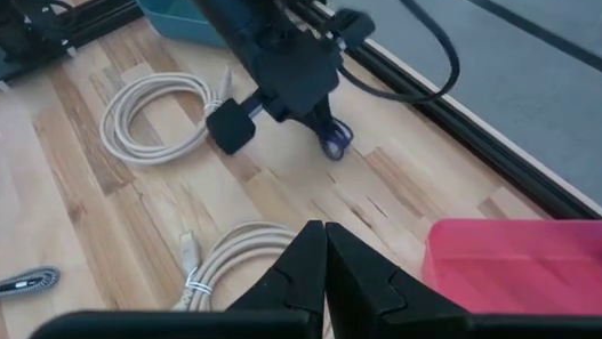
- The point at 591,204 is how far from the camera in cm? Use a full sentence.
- The scene depth at the point at 591,204 is 36.1 centimeters.
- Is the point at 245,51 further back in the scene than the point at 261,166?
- No.
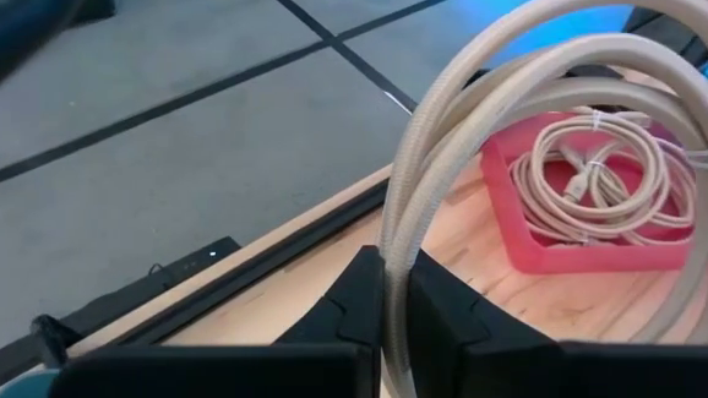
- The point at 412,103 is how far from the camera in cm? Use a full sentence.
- The scene depth at the point at 412,103 is 191.9 centimeters.
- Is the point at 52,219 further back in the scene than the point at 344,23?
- No.
